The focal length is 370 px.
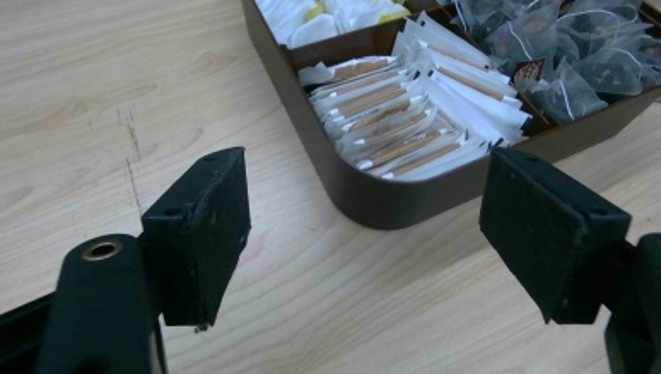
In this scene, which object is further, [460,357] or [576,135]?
[576,135]

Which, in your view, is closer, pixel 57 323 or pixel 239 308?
pixel 57 323

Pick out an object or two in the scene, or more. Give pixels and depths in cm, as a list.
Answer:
- dark brown compartmented tray (388,193): 19.1 cm

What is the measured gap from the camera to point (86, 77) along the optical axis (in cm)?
30.1

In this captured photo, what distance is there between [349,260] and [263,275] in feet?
0.17

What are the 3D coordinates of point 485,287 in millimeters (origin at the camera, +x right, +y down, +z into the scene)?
(93, 60, 220)

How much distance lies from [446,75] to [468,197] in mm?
78

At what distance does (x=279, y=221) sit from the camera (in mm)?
240

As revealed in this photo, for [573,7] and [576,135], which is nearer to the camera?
[576,135]

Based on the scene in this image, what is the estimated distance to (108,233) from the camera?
23.2cm

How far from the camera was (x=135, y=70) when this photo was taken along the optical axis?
30.5 centimetres

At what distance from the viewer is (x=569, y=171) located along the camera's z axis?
0.841 ft

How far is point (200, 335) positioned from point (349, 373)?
85 millimetres

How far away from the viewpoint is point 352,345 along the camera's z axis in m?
0.20

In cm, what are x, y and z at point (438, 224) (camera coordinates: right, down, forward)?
(7.0, 2.4, 23.9)

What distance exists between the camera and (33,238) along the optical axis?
0.774ft

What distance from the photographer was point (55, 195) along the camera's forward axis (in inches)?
9.84

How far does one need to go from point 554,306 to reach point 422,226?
16.2 centimetres
